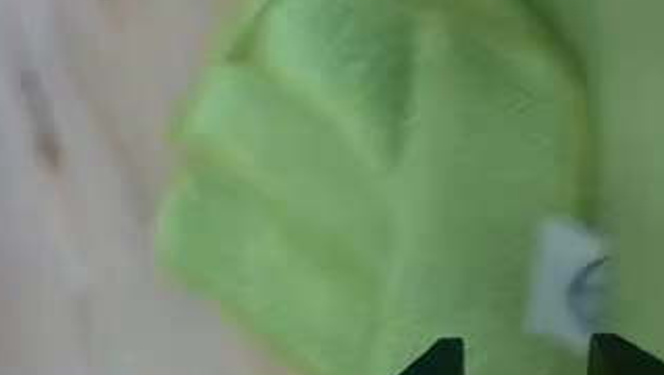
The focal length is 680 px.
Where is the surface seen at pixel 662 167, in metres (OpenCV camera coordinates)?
(0.062, -0.004, 0.119)

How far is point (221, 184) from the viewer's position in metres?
0.178

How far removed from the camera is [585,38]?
0.131 m

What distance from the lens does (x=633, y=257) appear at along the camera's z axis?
122 millimetres

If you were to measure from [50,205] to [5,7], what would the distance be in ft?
0.194

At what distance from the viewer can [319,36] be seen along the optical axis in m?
0.159

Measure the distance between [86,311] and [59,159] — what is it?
1.74 inches

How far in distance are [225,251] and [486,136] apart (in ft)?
0.250

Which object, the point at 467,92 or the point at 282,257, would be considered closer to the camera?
the point at 467,92

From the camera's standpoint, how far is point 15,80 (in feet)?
0.720

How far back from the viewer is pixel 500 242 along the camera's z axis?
0.134 metres

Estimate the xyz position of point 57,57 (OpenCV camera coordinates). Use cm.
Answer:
(-7.5, -3.6, 21.1)

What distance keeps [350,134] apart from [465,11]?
37 millimetres

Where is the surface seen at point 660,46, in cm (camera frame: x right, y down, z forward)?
(6.2, -2.7, 12.2)

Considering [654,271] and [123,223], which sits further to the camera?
[123,223]

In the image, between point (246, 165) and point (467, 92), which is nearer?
point (467, 92)

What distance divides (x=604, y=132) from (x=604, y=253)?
2.4 cm

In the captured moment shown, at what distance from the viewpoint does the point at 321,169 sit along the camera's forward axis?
0.161 meters

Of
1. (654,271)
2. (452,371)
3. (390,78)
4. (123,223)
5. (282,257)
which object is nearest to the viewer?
(452,371)

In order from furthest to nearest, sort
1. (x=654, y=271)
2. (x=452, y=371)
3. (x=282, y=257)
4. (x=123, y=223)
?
(x=123, y=223) → (x=282, y=257) → (x=654, y=271) → (x=452, y=371)

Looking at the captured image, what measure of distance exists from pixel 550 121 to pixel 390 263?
0.047 metres

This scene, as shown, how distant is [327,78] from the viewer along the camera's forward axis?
15.8 centimetres

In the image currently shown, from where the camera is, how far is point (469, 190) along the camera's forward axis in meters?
0.137
